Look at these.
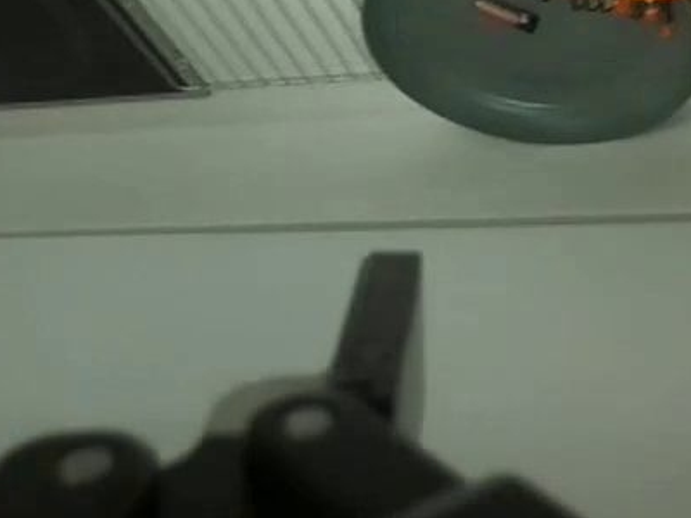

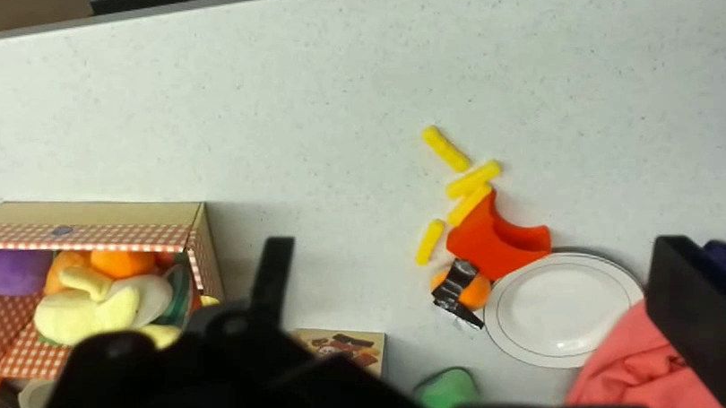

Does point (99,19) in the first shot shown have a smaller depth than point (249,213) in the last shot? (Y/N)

N

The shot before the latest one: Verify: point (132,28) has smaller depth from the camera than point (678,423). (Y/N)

N

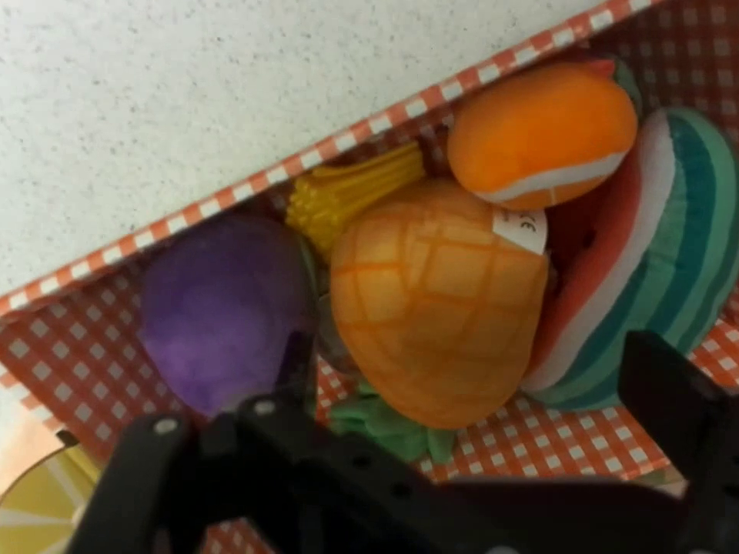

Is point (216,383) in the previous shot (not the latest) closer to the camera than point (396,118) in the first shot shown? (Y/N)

Y

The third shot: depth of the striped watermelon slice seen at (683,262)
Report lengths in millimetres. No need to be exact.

185

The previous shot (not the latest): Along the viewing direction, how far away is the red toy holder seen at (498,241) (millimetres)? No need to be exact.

627

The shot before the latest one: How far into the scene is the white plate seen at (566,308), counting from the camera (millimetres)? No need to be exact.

687

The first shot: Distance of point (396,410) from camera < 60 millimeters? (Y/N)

N

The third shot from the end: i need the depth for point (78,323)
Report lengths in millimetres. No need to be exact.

1148

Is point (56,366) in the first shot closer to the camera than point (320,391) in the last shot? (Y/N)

N

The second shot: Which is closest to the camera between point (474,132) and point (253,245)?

point (474,132)

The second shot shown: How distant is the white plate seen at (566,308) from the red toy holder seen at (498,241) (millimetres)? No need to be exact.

123

